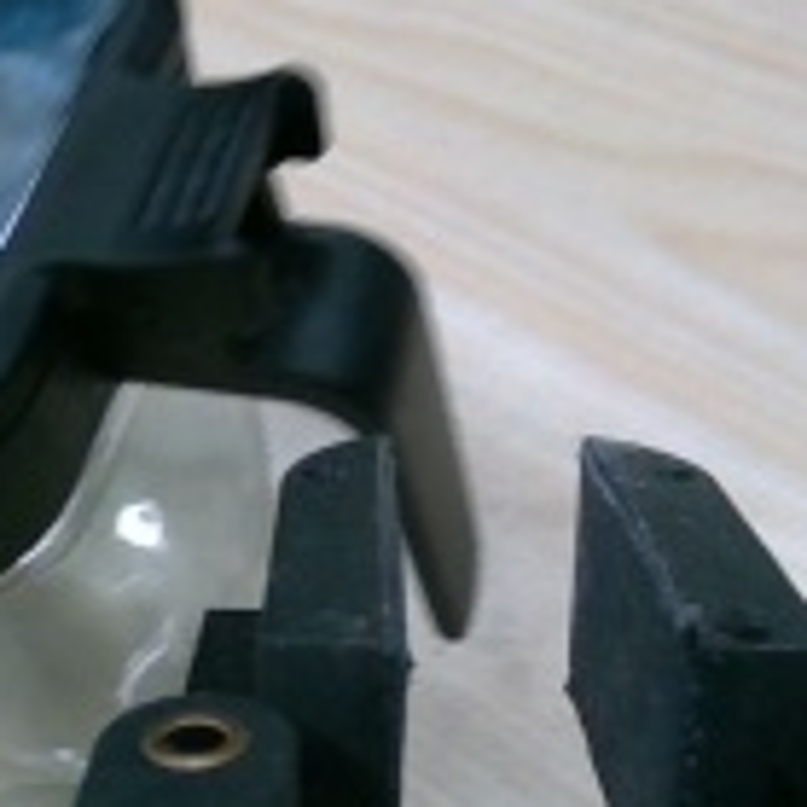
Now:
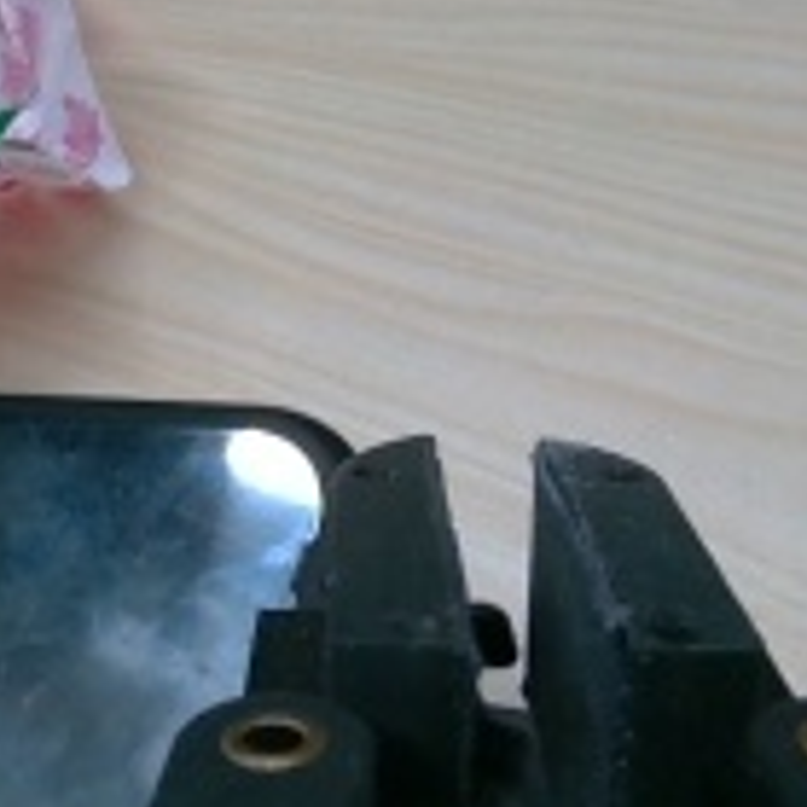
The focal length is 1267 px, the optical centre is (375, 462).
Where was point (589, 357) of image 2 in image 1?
[435, 71]
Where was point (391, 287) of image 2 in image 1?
out of view
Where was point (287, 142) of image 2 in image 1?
out of view
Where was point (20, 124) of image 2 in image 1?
out of view
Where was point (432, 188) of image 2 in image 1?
out of view
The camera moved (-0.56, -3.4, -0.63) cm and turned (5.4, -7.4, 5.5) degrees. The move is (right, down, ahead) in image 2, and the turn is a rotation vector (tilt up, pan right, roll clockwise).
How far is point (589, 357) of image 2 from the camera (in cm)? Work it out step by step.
Same point in image 1: (435, 71)
Lens distortion: small
With the camera's turn undone = (435, 71) rotated by (-5.4, 7.4, -5.5) degrees = (565, 183)
Disparity in y = 183 - 357 = -174 px
Pixels from centre = 183 - 462 = -279 px
Depth = (focal length * move down - pixels from centre * move ahead) / disparity = (1267 * (-3.4) - (-279) * (-0.63)) / (-174) = (-4307.8 - 175.77) / (-174) = -4483.57 / (-174) = 25.8 cm
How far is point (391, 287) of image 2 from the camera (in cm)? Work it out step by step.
Same point in image 1: out of view, so can't triangulate
Estimated depth: about 28.2 cm
